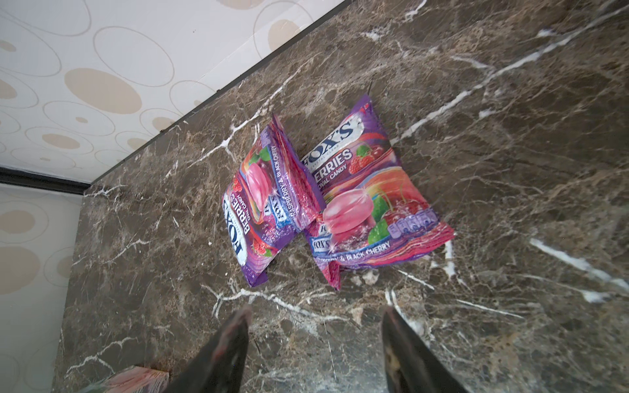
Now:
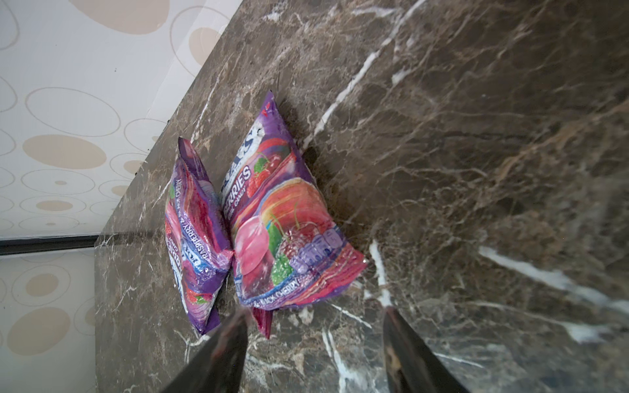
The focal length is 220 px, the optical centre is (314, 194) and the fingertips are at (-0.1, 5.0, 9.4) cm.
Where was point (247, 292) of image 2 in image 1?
[336, 248]
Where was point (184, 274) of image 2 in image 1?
[257, 228]
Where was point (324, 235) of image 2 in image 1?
[425, 211]
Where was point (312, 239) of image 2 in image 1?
[416, 212]
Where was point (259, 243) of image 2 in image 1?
[362, 209]
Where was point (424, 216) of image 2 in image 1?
[491, 213]
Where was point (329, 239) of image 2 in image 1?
[429, 214]
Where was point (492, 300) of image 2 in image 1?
[535, 274]
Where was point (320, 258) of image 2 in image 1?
[417, 227]
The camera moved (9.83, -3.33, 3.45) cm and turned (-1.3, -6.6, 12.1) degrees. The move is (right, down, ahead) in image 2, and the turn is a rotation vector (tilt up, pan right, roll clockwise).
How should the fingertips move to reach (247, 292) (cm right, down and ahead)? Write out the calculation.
Match in image 1: (336, 248)
Lens distortion: small
With the camera's turn undone = (336, 248) rotated by (1.3, 6.6, -12.1) degrees = (372, 235)
Shift in x = 372 − 247 = 125 px
Pixels from centre = 372 − 314 = 58 px
Depth = (focal length × move right − pixels from centre × move ahead) / shift = (220 × 9.83 − 58 × 3.45) / 125 = (2162.6 − 200.1) / 125 = 1962.5 / 125 = 15.7 cm
Right of the camera ≈ -4.8 cm
Down from the camera ≈ 6.6 cm
From the fingertips = (right, down, depth) − fingertips = (-4.8, 6.6, 15.7) − (-0.1, 5.0, 9.4) = (-4.7, 1.6, 6.3) cm
Is that point where the fingertips would close? no
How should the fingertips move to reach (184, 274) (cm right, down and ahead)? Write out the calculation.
Match in image 1: (257, 228)
Lens distortion: small
With the camera's turn undone = (257, 228) rotated by (1.3, 6.6, -12.1) degrees = (291, 231)
Shift in x = 291 − 184 = 107 px
Pixels from centre = 291 − 314 = -23 px
Depth = (focal length × move right − pixels from centre × move ahead) / shift = (220 × 9.83 − (-23) × 3.45) / 107 = (2162.6 − (-79.35)) / 107 = 2241.95 / 107 = 21.0 cm
Right of the camera ≈ -12.4 cm
Down from the camera ≈ 7.2 cm
From the fingertips = (right, down, depth) − fingertips = (-12.4, 7.2, 21.0) − (-0.1, 5.0, 9.4) = (-12.3, 2.2, 11.6) cm
Is that point where the fingertips would close? no
